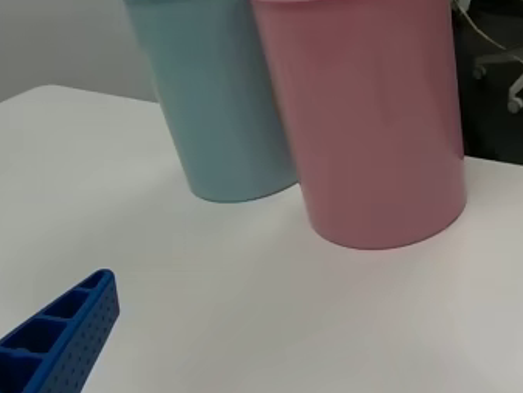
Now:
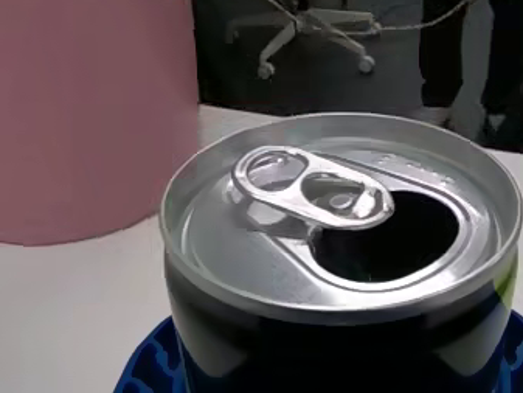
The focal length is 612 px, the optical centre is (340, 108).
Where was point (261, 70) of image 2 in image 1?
[510, 104]
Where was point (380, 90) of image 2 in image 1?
out of view
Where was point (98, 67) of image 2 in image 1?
[407, 141]
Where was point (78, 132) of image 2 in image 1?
[394, 180]
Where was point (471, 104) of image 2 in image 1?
out of view
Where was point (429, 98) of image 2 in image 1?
out of view
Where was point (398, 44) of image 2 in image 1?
out of view
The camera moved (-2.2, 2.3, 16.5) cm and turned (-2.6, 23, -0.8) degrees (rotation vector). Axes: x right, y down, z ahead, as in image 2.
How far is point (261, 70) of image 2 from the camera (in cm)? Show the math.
Match in image 1: (510, 104)
Lens distortion: small
Corrected for the turn = (510, 104) rotated by (2.6, -23, 0.8) degrees = (260, 77)
Parallax in y = 77 - 70 = 7 px, too small to triangulate
Depth by eye ≈ 243.1 cm
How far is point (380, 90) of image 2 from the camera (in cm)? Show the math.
Match in image 1: out of view, so can't triangulate
Depth by eye ≈ 232.2 cm
